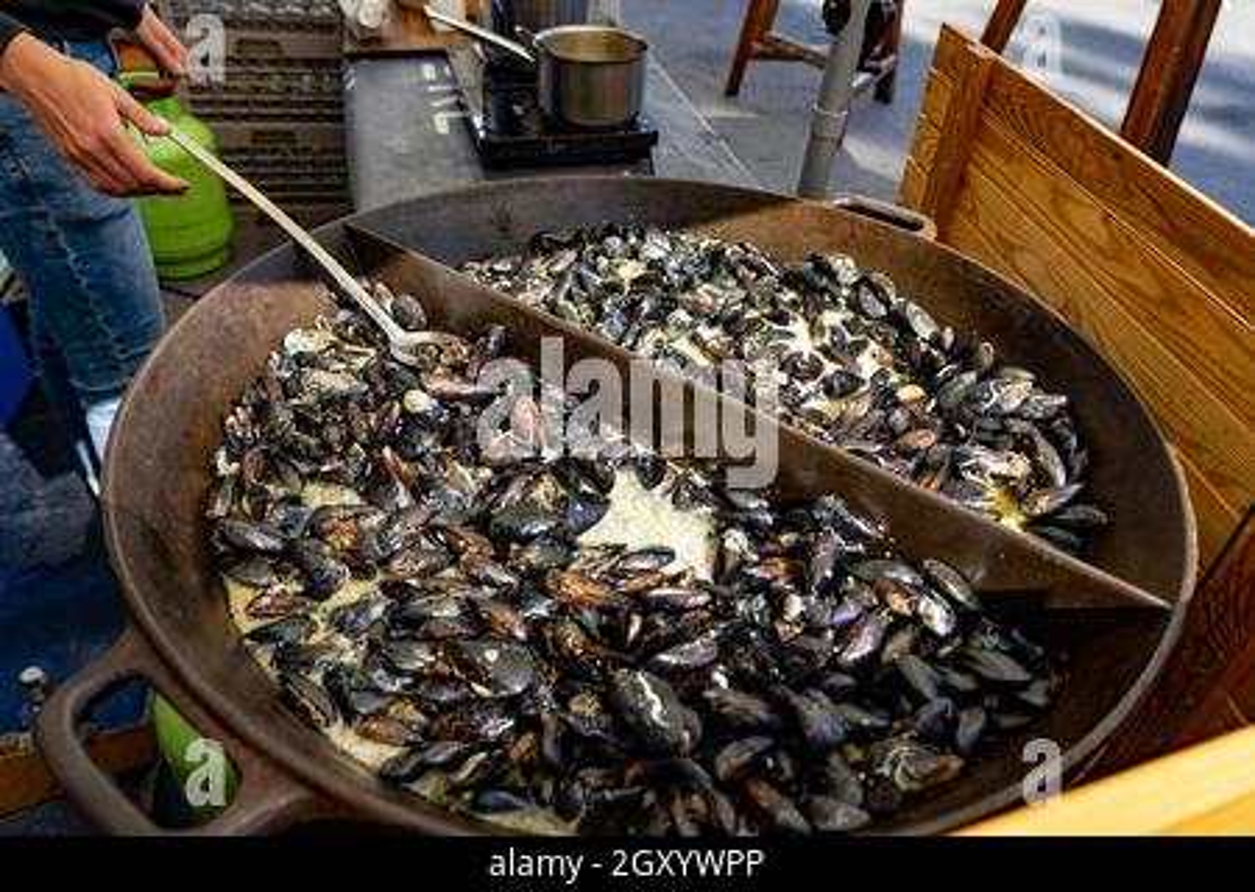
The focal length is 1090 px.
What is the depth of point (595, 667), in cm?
85.9
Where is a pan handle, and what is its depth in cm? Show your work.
Pixel: (112, 804)
Edges: (46, 703), (344, 815)
Size in the image = sqrt((344 - 46)**2 + (815 - 703)**2) = 318 px
Real size ~ 20.2 cm
Distance = focal length * real size / size in the image = 1090 * 20.2 / 318 = 69.2 cm
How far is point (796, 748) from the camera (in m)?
0.806
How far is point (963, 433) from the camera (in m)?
1.110
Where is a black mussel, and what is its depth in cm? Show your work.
Pixel: (910, 762)
Edges: (868, 756), (960, 770)
Size in the image = sqrt((960 - 868)**2 + (770 - 756)**2) = 93 px
Real size ~ 6.7 cm
Distance = focal length * real size / size in the image = 1090 * 6.7 / 93 = 78.5 cm
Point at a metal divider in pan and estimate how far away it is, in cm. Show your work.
Pixel: (799, 452)
Edges: (347, 235), (1167, 609)
Size in the image = sqrt((1167 - 347)**2 + (609 - 235)**2) = 901 px
Real size ~ 79.6 cm
Distance = focal length * real size / size in the image = 1090 * 79.6 / 901 = 96.3 cm
